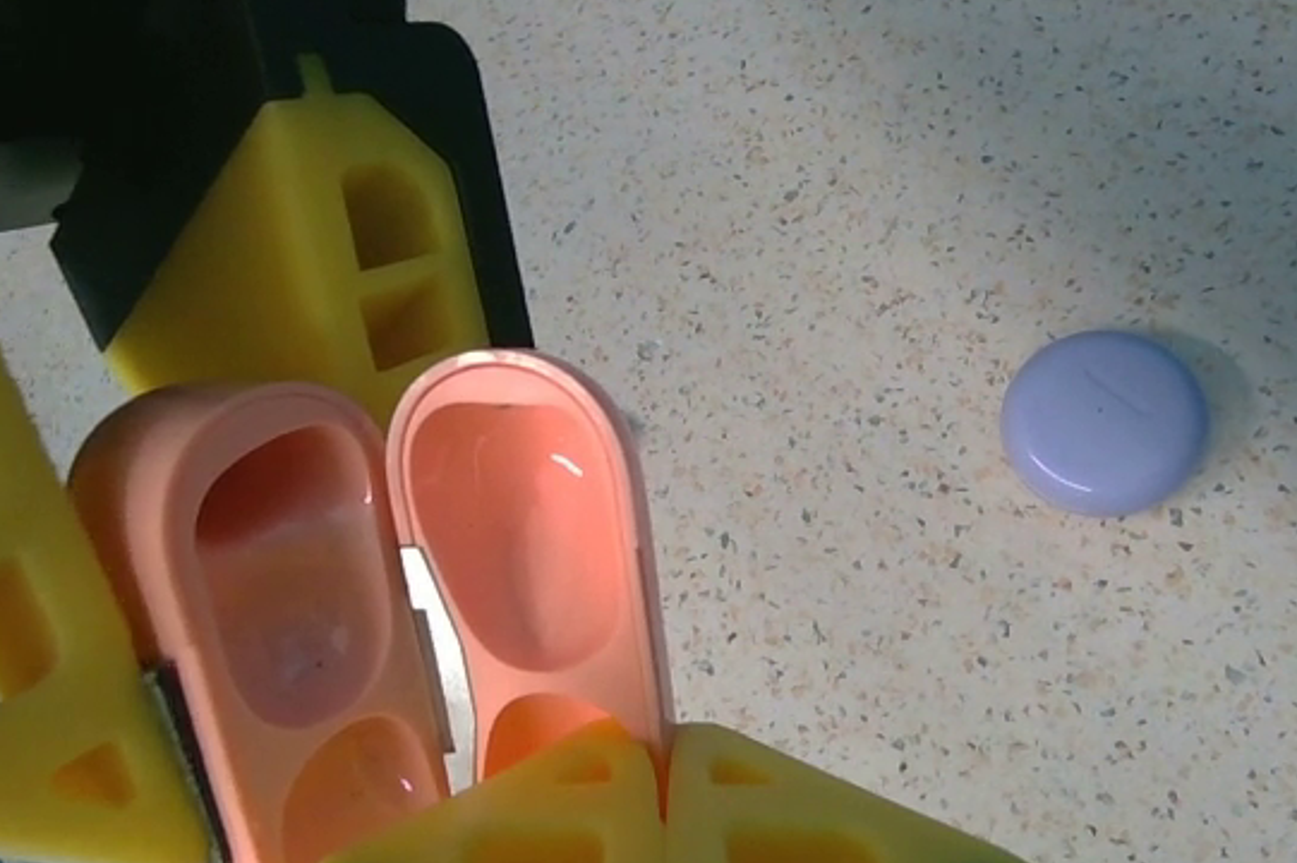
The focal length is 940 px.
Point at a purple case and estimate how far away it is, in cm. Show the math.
Pixel: (1106, 423)
Endpoints: (1106, 332), (1106, 516)
Apparent size = 516 - 332 = 184 px
Actual size ≈ 4.8 cm
Distance from the camera = focal length × actual size / apparent size = 940 × 4.8 / 184 = 24.5 cm
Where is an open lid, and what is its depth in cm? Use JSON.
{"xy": [526, 535], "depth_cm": 8.5}
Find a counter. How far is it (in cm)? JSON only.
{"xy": [962, 128], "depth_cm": 29.7}
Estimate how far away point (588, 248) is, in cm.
34.5
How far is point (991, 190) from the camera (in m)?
0.287
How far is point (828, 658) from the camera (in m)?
0.266
